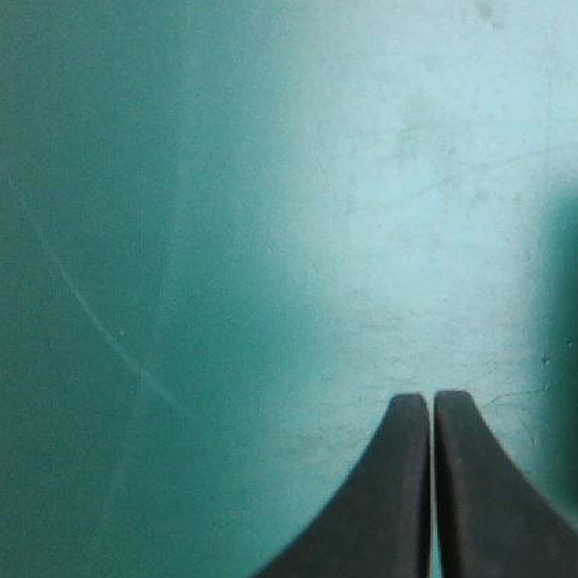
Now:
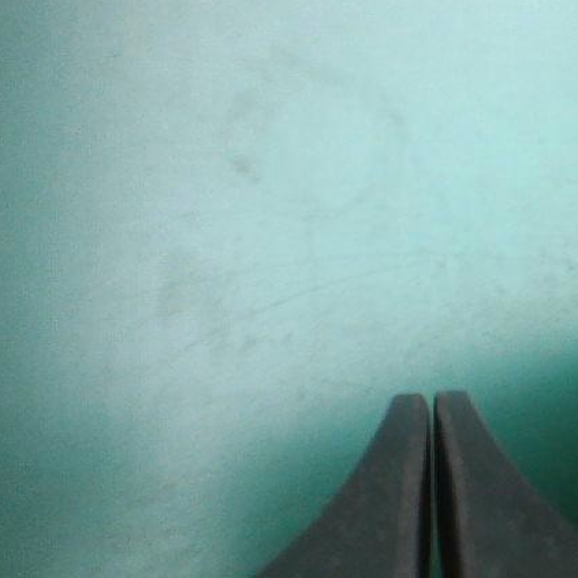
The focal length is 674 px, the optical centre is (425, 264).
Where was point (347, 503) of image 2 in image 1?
on the gripper
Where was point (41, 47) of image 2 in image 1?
out of view
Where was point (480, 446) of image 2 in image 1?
on the gripper
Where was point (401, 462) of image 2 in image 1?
on the gripper
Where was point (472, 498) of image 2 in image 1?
on the gripper
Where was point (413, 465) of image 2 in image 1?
on the gripper
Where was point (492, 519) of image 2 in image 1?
on the gripper
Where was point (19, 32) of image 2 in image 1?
out of view
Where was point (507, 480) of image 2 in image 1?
on the gripper
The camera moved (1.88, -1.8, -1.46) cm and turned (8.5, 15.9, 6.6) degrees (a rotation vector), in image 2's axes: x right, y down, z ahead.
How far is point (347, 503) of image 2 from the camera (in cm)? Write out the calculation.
In image 1: it moves with the camera, so can't triangulate
Estimated depth ~ 8.4 cm
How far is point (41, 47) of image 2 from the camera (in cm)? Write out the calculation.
In image 1: out of view, so can't triangulate
Estimated depth ~ 28.5 cm
